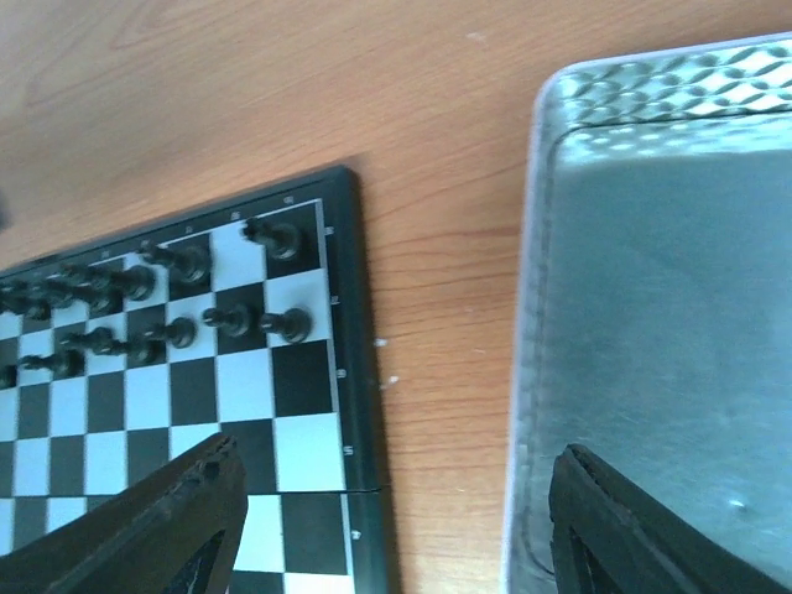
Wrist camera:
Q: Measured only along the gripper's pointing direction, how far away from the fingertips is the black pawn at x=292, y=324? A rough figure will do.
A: Around 11 cm
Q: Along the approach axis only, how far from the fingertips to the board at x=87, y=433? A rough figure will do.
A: Around 13 cm
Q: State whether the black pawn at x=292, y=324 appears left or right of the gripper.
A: Left
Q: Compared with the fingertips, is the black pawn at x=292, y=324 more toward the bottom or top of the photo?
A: Top
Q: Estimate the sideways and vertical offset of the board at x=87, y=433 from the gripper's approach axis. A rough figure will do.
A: Left 17 cm; down 12 cm
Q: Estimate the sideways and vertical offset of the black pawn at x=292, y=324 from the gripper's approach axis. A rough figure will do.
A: Left 5 cm; down 4 cm
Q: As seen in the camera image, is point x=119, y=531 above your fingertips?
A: No
